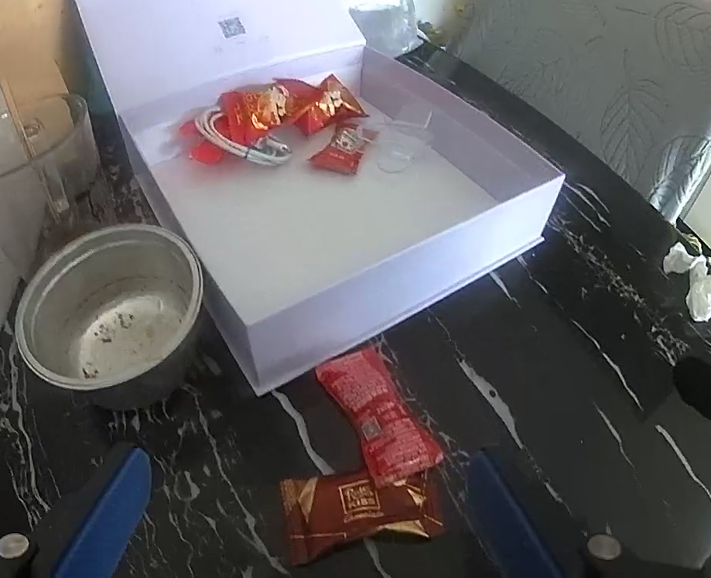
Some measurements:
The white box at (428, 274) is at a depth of 10 inches.
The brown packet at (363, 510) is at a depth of 7 inches.
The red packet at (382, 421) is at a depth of 9 inches.
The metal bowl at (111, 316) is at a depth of 10 inches.
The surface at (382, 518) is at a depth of 7 inches.
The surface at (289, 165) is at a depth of 14 inches.
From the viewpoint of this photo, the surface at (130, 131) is 11 inches away.
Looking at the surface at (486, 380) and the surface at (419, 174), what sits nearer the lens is the surface at (486, 380).
